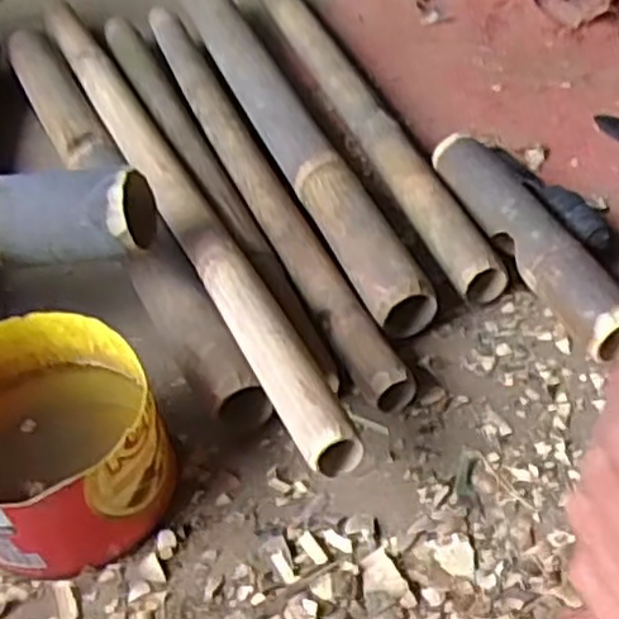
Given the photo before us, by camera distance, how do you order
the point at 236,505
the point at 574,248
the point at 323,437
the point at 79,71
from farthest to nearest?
the point at 79,71, the point at 574,248, the point at 236,505, the point at 323,437

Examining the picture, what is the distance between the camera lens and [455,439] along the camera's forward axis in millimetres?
606

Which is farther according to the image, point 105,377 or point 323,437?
point 105,377

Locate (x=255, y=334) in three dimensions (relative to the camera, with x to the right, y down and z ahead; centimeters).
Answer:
(-3.6, 1.8, 58.7)

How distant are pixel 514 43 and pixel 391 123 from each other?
0.24m

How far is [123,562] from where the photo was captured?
569 millimetres

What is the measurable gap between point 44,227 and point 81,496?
0.722ft

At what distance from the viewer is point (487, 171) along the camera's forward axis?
747 millimetres

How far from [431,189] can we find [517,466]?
0.27 metres

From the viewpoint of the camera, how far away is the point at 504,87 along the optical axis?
0.90 metres

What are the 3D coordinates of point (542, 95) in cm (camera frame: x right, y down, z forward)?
(24.2, -22.0, 88.2)

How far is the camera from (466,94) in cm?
91.2

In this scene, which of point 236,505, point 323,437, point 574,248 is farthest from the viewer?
point 574,248

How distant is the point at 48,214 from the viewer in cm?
64.7

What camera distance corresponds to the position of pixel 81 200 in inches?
25.13

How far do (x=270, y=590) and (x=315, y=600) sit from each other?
0.03m

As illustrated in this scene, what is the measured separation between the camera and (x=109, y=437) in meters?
0.66

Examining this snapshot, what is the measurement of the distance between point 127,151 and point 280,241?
200 millimetres

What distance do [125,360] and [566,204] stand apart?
0.38 metres

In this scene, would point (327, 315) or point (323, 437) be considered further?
point (327, 315)

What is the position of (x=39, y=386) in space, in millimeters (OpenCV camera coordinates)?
(-192, 58, 638)

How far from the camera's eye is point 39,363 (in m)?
0.63

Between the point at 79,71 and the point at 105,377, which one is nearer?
the point at 105,377
